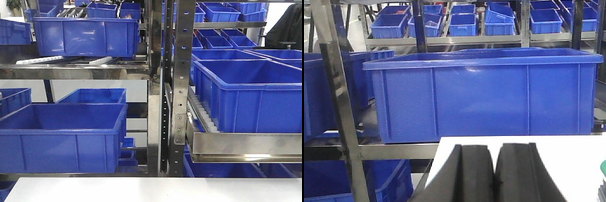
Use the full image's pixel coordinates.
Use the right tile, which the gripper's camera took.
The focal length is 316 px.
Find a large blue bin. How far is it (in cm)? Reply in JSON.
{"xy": [483, 96], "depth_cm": 61.8}
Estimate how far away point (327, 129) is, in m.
0.728
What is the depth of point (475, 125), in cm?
63.4
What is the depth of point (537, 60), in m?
0.595
